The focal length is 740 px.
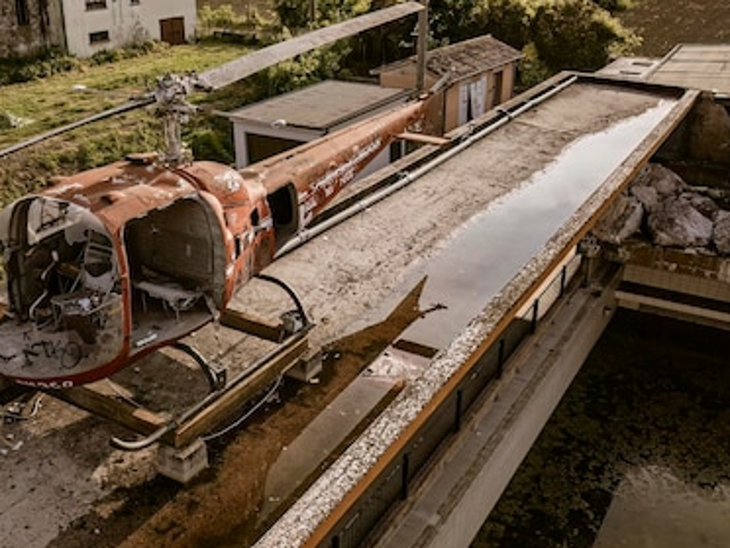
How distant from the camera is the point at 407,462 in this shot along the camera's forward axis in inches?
352

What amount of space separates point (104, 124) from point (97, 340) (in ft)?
70.9

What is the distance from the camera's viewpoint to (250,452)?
8.57m

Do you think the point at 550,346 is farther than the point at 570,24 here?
No

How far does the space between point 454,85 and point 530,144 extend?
28.1ft

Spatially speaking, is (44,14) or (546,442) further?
(44,14)

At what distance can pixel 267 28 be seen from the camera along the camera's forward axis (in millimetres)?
42228

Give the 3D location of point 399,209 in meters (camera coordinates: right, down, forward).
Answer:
(0.70, -1.33, 15.00)

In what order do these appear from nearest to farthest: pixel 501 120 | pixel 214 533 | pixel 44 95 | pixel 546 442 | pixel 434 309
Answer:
pixel 214 533 → pixel 434 309 → pixel 546 442 → pixel 501 120 → pixel 44 95

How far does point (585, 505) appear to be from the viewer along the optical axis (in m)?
13.0

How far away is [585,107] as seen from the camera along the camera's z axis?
2158 centimetres

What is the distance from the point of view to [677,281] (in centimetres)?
1761

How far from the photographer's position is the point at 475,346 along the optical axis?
351 inches

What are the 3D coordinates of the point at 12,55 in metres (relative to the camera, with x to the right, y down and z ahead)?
(-17.12, -10.60, 35.27)

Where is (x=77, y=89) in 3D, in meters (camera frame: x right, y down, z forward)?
(-3.45, -2.22, 8.74)

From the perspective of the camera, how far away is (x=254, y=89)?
3242 cm

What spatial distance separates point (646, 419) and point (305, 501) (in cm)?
1092

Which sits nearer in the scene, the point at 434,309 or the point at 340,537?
the point at 340,537

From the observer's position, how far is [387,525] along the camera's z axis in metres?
8.74

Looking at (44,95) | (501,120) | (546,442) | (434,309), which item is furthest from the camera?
(44,95)

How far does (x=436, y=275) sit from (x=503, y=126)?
27.2 ft

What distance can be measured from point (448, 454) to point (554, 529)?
3747mm

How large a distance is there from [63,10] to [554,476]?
34.0m
